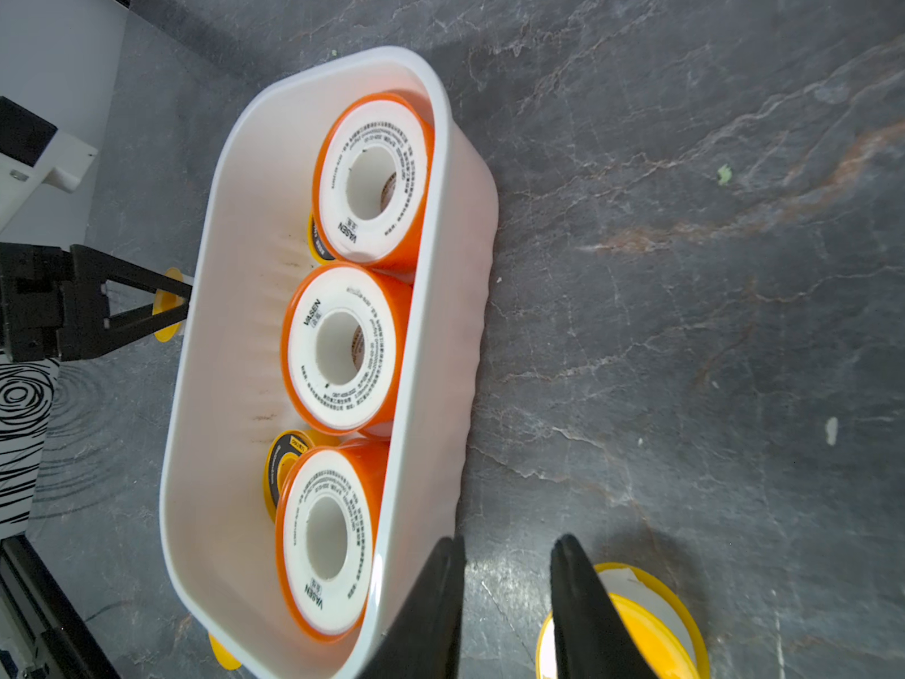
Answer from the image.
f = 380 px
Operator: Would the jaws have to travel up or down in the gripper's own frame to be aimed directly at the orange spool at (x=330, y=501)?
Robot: Down
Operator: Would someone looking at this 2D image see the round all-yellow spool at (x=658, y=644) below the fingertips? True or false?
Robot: True
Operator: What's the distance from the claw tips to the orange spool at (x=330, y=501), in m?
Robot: Approximately 0.108 meters
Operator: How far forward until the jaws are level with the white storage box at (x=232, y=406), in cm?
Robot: Approximately 12.3 centimeters
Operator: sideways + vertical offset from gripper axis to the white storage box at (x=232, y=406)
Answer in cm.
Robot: 16.5 centimeters to the left and 4.9 centimeters down
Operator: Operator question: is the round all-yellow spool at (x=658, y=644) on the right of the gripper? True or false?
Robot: True
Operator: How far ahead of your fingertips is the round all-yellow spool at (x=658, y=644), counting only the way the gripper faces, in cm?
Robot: Approximately 0.7 centimeters
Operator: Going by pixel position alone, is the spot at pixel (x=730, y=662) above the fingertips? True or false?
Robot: False
